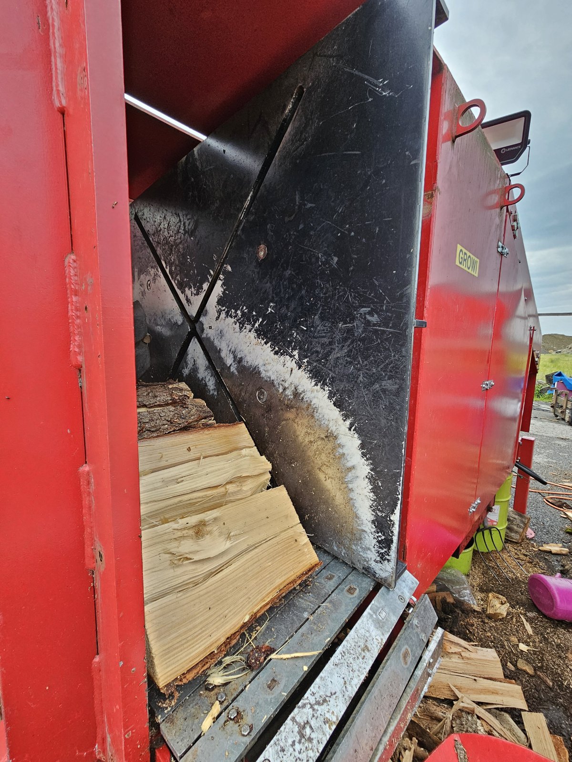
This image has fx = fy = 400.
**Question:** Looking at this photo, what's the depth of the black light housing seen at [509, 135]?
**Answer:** 1.67 metres

